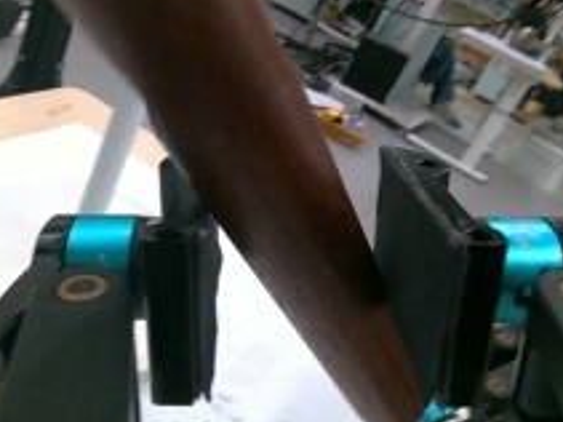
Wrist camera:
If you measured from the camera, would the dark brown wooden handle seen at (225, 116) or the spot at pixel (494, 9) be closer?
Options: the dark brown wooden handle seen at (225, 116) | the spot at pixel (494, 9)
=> the dark brown wooden handle seen at (225, 116)
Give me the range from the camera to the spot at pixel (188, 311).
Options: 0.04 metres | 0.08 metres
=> 0.08 metres
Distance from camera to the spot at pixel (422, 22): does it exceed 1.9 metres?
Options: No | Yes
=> Yes
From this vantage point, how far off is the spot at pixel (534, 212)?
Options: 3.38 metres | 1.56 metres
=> 3.38 metres
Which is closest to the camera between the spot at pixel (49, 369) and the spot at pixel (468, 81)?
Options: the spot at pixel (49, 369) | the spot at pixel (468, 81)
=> the spot at pixel (49, 369)
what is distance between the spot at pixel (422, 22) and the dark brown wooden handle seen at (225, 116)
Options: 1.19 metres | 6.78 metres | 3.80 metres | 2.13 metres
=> 3.80 metres
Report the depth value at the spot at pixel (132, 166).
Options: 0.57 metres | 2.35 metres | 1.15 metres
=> 0.57 metres
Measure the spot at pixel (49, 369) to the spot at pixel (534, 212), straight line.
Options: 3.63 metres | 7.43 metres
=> 3.63 metres
